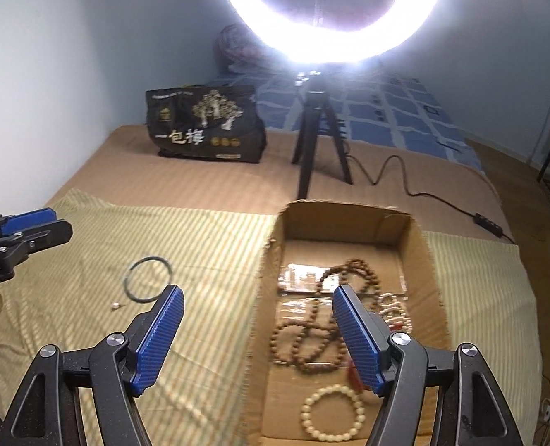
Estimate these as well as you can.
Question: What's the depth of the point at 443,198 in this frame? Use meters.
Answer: 0.393

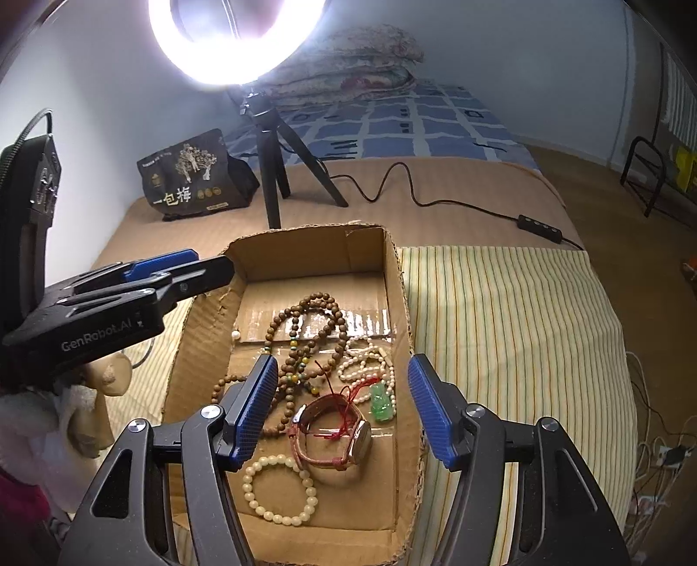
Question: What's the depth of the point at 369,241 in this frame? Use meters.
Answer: 0.245

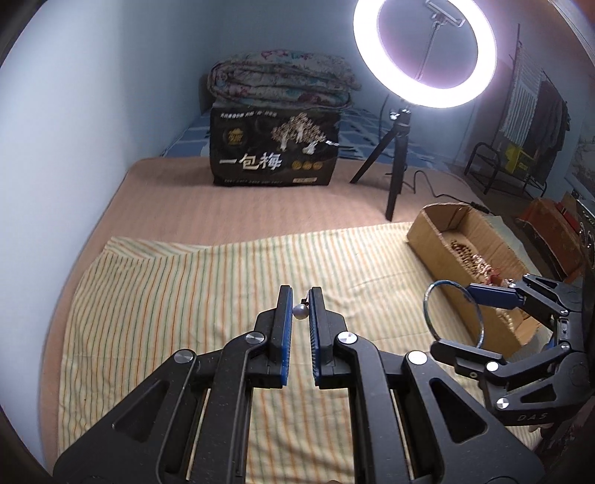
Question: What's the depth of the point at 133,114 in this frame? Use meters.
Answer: 0.375

